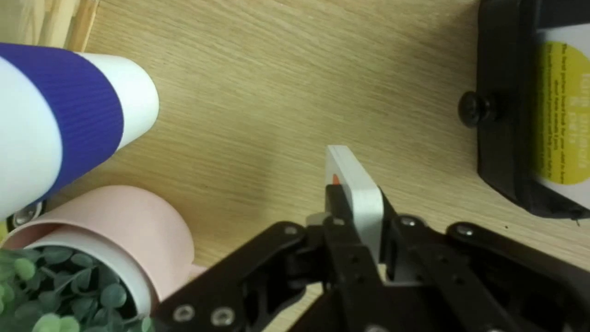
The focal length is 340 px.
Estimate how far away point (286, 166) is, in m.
0.28
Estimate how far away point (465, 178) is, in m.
0.27
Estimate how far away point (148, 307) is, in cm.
23.2
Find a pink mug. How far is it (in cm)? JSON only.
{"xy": [121, 212], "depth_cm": 24.6}
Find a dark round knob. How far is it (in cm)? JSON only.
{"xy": [476, 106], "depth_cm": 21.1}
